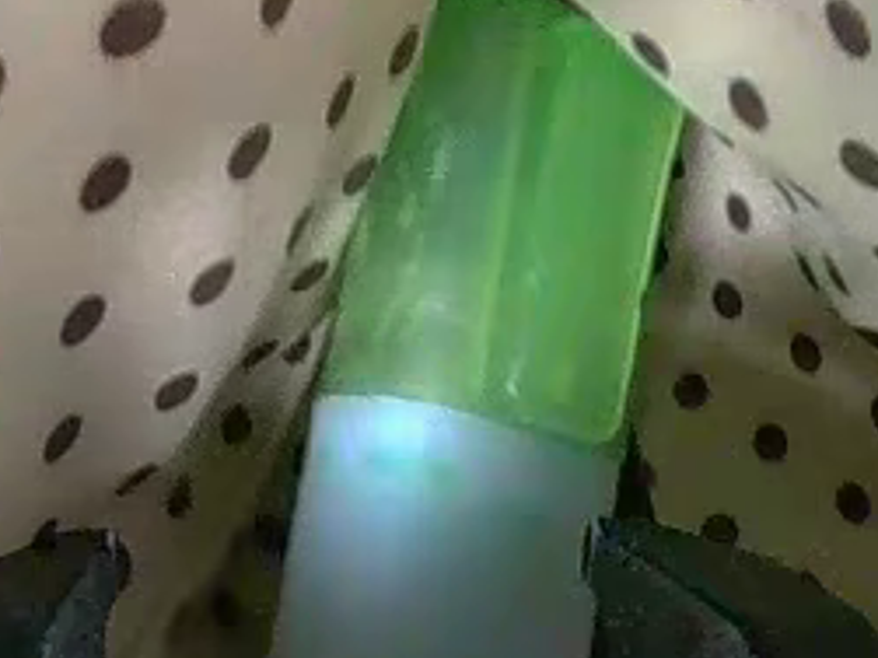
Test: the translucent green cap width greater than 0.5 in? (Y/N)
Y

Estimate the physical length of the translucent green cap from the picture.
The estimate for the length of the translucent green cap is 1.4 in.

